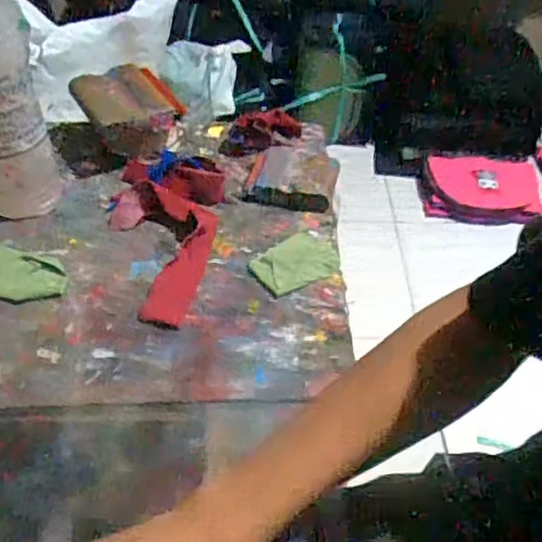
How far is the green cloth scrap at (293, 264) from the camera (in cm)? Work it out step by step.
Edge pixels: (255, 278), (336, 245)
Physical size ≈ 8.9 cm
Size in the image = √((336 − 255)² + (278 − 245)²) = 87 px
Focal length ≈ 630 px
Distance from the camera = focal length × physical size / size in the image = 630 × 8.9 / 87 = 64.4 cm
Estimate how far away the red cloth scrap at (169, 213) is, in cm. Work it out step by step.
Edge pixels: (173, 152), (144, 321)
Physical size ≈ 17.7 cm
Size in the image = √((173 − 144)² + (321 − 152)²) = 171 px
Distance from the camera = focal length × physical size / size in the image = 630 × 17.7 / 171 = 65.2 cm
